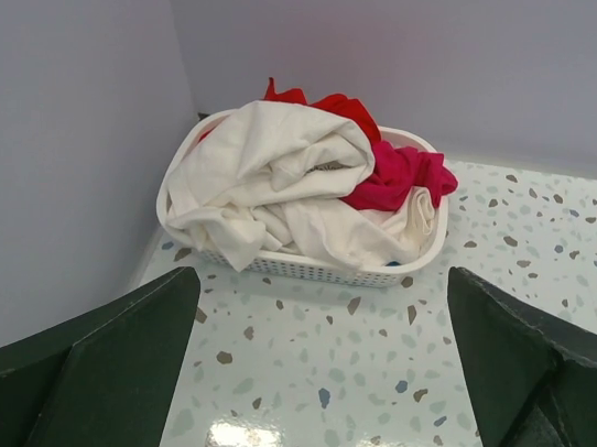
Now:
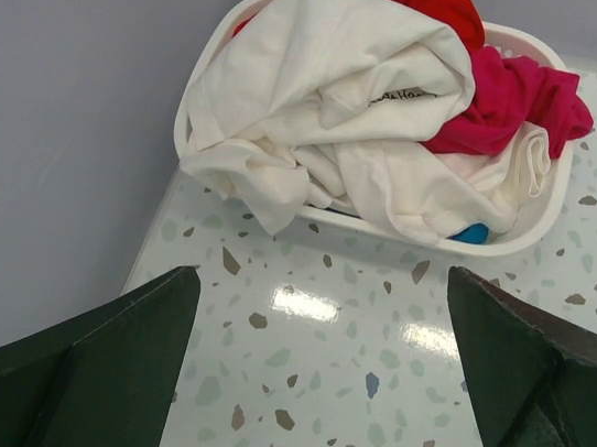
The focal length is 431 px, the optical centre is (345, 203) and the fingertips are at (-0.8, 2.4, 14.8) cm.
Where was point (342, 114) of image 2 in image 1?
[287, 179]
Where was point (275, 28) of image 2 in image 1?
[236, 129]
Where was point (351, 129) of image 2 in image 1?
[294, 190]
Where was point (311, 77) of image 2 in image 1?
[265, 154]
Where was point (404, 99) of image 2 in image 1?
[329, 170]
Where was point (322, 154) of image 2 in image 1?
[272, 213]
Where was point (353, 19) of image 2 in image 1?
[290, 119]
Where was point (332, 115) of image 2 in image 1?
[280, 180]
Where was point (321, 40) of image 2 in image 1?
[270, 132]
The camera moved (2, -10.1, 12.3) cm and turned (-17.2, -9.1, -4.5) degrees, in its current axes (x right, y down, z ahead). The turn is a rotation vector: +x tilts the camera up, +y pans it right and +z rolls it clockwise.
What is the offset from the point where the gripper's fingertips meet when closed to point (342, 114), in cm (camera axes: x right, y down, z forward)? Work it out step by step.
Match in image 1: (287, 179)
Lens distortion: small
With the camera's turn undone = (287, 179) rotated by (17.2, 9.1, 4.5) degrees = (362, 41)
Shift in y = 41 - 114 = -73 px
Pixels from centre = 41 - 203 = -162 px
Depth = (focal length * move down - pixels from centre * move ahead) / shift = (431 * (-10.1) - (-162) * 12.3) / (-73) = (-4353.1 - (-1992.6)) / (-73) = -2360.5 / (-73) = 32.3 cm
Right of the camera = (x - centre x) * depth / focal length = (342 - 345) * 32.3 / 431 = -0.2 cm
Down from the camera = (y - centre y) * depth / focal length = (114 - 203) * 32.3 / 431 = -6.7 cm
Offset = (right, down, depth) - fingertips = (-0.2, -6.7, 32.3) - (-0.8, 2.4, 14.8) = (0.6, -9.1, 17.5) cm
Would closing now pinch that exact spot? no
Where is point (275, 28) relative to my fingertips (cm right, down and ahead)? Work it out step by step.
Match in image 1: (236, 129)
Lens distortion: small
With the camera's turn undone = (236, 129) rotated by (17.2, 9.1, 4.5) degrees = (311, -19)
Shift in y = -19 - 28 = -47 px
Pixels from centre = -19 - 203 = -222 px
Depth = (focal length * move down - pixels from centre * move ahead) / shift = (431 * (-10.1) - (-222) * 12.3) / (-47) = (-4353.1 - (-2730.6)) / (-47) = -1622.5 / (-47) = 34.5 cm
Right of the camera ≈ -5.6 cm
Down from the camera ≈ -14.2 cm
Offset = (right, down, depth) - fingertips = (-5.6, -14.2, 34.5) - (-0.8, 2.4, 14.8) = (-4.8, -16.6, 19.7) cm
Would closing now pinch that exact spot? no
